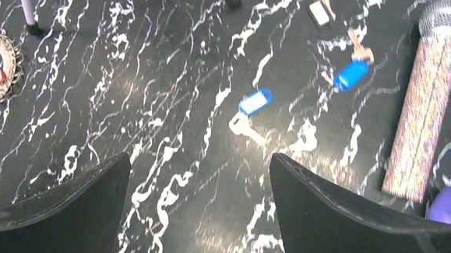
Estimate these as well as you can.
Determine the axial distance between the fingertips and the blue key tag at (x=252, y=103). 201 millimetres
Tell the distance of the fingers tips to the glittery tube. 306 millimetres
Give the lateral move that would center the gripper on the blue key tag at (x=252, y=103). right: 69 millimetres
